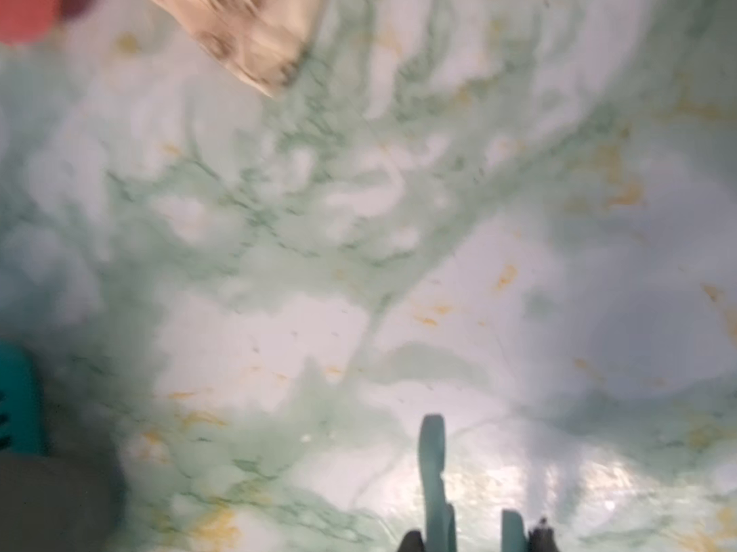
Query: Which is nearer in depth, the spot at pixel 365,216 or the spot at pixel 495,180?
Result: The spot at pixel 495,180.
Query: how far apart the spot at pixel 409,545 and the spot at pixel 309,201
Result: 109 millimeters.
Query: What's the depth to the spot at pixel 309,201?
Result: 163 millimeters.
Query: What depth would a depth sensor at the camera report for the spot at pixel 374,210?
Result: 150 millimeters.
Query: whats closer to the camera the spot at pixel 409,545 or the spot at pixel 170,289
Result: The spot at pixel 409,545.
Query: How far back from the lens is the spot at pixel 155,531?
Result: 219 millimeters.
